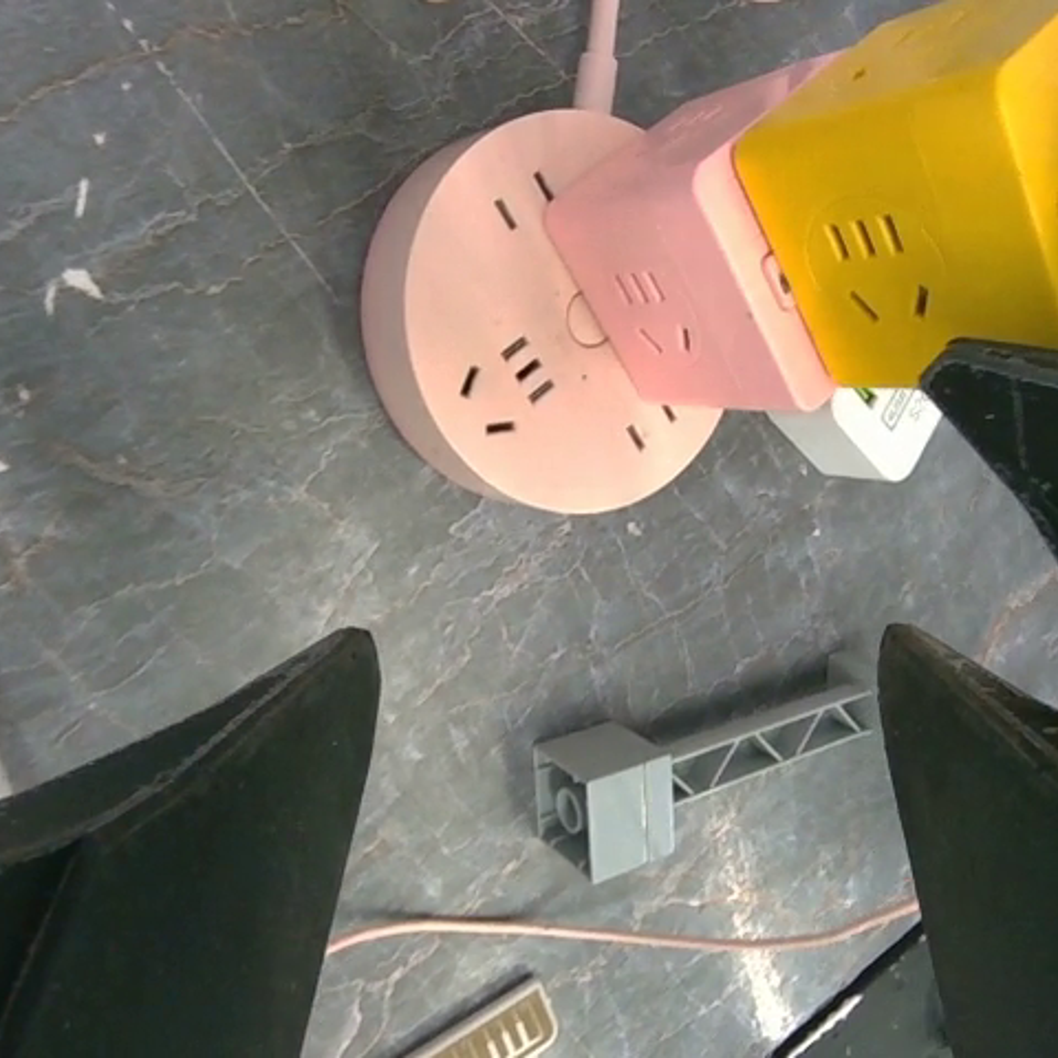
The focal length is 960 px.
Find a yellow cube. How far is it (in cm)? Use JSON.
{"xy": [981, 181], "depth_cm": 15.0}
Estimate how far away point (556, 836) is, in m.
0.28
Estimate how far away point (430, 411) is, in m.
0.22
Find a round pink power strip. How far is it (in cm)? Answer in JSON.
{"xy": [521, 413], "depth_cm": 23.5}
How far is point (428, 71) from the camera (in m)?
0.24
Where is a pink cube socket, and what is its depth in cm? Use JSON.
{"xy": [657, 236], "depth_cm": 19.9}
